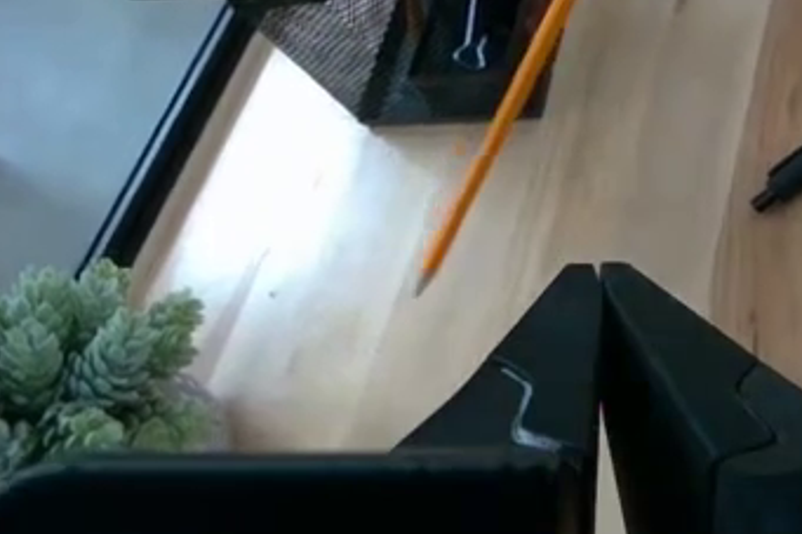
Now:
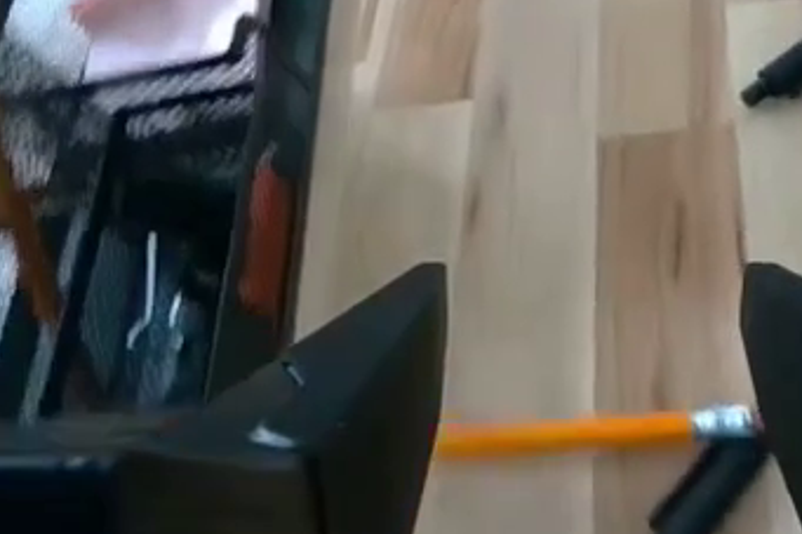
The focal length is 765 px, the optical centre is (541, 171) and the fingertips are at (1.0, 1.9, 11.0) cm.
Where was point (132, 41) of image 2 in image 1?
out of view
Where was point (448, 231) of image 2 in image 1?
[664, 11]
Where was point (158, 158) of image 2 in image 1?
out of view
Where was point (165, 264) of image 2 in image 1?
[480, 15]
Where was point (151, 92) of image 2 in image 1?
out of view
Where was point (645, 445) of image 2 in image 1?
[777, 139]
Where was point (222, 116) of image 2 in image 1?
out of view
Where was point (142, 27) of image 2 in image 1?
out of view
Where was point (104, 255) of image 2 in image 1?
out of view
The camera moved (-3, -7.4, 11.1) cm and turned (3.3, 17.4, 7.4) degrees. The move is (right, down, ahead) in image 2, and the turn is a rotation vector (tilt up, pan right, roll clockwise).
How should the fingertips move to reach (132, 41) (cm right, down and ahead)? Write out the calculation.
Match in image 1: out of view, so can't triangulate
Depth ≈ 28.9 cm
Right of the camera ≈ -15.6 cm
Down from the camera ≈ -5.0 cm
From the fingertips = (right, down, depth) − fingertips = (-15.6, -5.0, 28.9) − (1.0, 1.9, 11.0) = (-16.6, -6.9, 17.9) cm
Would the fingertips close on that exact spot? no
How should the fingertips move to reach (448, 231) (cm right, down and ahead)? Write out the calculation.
Match in image 1: (664, 11)
Lens distortion: small
With the camera's turn undone = (664, 11) rotated by (-3.3, -17.4, -7.4) degrees = (412, 57)
Shift in y = 57 − 231 = -174 px
Pixels from centre = 57 − 171 = -114 px
Depth = (focal length × move down − pixels from centre × move ahead) ÷ shift = (765 × (-7.4) − (-114) × 11.1) ÷ (-174) = (-5661 − (-1265.4)) ÷ (-174) = -4395.6 ÷ (-174) = 25.3 cm
Right of the camera = (x − centre x) × depth ÷ focal length = (448 − 541) × 25.3 ÷ 765 = -3.1 cm
Down from the camera = (y − centre y) × depth ÷ focal length = (231 − 171) × 25.3 ÷ 765 = 2.0 cm
From the fingertips = (right, down, depth) − fingertips = (-3.1, 2.0, 25.3) − (1.0, 1.9, 11.0) = (-4.1, 0.1, 14.3) cm
Would the fingertips close on that exact spot? no
